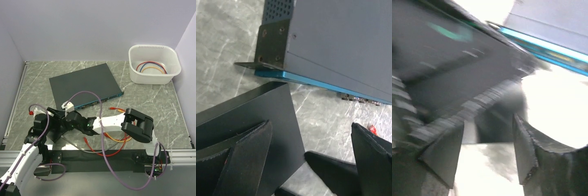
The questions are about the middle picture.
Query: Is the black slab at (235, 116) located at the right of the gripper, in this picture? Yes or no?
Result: No
